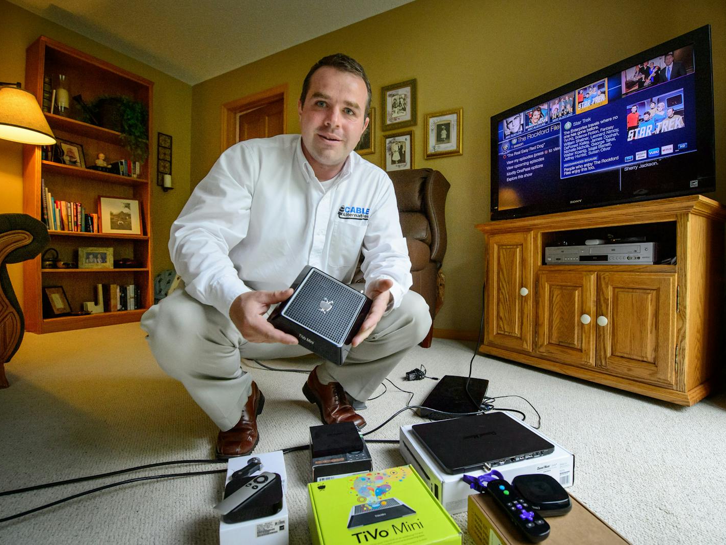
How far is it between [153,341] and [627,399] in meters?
1.51

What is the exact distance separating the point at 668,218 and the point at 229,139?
11.9 feet

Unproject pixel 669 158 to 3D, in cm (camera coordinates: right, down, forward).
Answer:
(115, -43, 133)

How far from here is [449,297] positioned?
242cm

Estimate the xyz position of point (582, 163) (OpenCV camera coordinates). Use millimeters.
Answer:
(981, -487, 1583)

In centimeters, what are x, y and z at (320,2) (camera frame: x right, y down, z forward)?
(-32, -200, 263)

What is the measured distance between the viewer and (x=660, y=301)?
1.22 meters

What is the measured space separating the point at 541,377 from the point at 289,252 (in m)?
1.21

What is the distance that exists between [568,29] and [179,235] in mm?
2372

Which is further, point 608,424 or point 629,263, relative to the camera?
point 629,263

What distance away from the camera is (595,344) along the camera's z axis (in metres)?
1.40

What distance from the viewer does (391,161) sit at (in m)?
2.65

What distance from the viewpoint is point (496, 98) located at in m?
2.26

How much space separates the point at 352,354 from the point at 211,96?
3732 mm

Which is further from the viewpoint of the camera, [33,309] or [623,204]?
[33,309]

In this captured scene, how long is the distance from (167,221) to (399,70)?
2627 mm

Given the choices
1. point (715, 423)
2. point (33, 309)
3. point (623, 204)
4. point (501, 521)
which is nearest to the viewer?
point (501, 521)

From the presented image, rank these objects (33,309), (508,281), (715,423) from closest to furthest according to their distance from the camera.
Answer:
(715,423) < (508,281) < (33,309)

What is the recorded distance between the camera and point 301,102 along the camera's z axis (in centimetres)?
111

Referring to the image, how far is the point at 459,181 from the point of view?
2396mm

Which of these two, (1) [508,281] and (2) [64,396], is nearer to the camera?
(2) [64,396]

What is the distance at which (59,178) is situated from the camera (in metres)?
2.78

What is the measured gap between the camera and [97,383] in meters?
1.38
